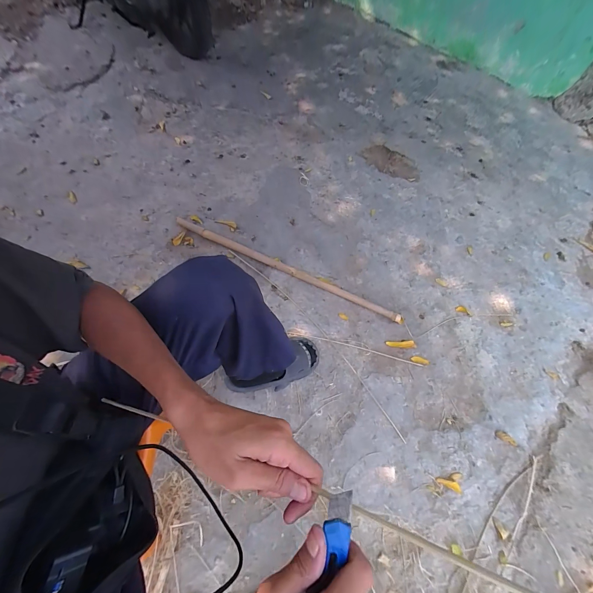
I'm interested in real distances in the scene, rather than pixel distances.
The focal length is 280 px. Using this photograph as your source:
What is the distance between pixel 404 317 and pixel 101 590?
0.96m

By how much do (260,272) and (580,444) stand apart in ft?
3.74

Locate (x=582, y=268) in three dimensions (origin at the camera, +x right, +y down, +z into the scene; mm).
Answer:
(1168, -113, 1138)

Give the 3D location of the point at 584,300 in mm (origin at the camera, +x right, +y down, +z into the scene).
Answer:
(1111, 15, 1075)

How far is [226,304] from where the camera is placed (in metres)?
0.40

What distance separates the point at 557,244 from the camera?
1182 millimetres

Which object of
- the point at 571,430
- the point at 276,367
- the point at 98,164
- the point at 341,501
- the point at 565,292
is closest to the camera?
the point at 341,501

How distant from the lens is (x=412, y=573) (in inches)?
27.15

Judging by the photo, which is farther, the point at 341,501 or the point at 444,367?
the point at 444,367

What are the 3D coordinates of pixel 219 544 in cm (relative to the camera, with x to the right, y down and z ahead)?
(-19.5, 62.9, 70.4)

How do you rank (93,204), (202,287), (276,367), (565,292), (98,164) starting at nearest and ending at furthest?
(202,287) → (276,367) → (565,292) → (93,204) → (98,164)

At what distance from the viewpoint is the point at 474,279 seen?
108.0 centimetres

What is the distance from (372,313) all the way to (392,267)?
0.700 ft

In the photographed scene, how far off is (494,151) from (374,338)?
122.4 centimetres

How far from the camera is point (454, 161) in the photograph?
1348mm

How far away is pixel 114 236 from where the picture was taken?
1.14 metres

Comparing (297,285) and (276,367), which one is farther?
(297,285)

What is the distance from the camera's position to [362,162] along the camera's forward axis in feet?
4.32

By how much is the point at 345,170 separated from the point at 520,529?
1381 millimetres

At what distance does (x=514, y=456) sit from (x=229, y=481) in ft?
3.16

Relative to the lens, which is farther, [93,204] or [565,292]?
[93,204]

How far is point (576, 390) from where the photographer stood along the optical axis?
923 millimetres

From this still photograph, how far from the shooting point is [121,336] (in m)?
0.33
